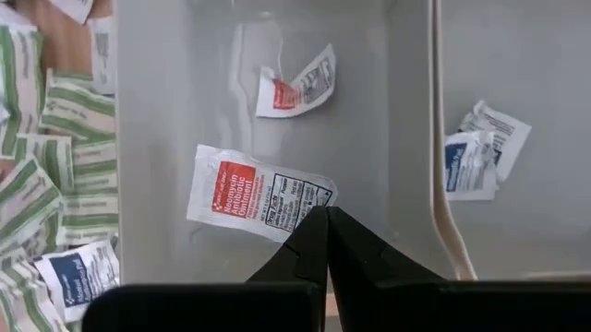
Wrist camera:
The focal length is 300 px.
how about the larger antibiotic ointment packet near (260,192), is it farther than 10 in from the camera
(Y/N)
N
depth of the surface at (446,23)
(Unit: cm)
19.5 cm
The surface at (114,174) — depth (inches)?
7.7 in
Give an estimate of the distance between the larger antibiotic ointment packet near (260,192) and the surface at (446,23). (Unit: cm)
16.4 cm
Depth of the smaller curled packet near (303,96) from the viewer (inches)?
7.6 in
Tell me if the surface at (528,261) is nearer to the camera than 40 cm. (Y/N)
Y
